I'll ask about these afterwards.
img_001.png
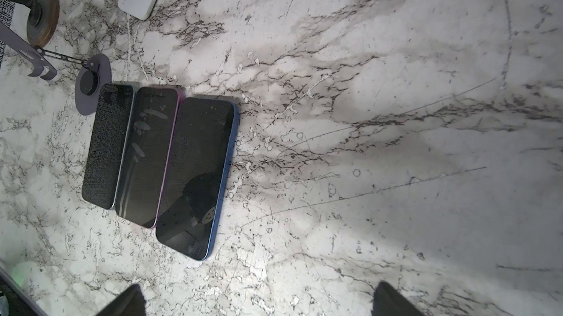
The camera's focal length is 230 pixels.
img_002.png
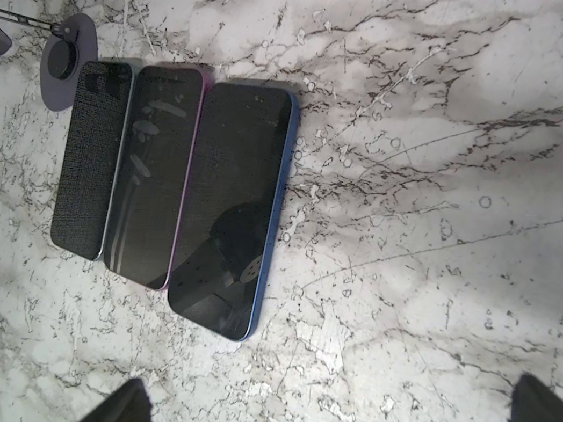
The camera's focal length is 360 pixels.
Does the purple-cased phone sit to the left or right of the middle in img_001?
left
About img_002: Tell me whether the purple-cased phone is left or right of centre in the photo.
left
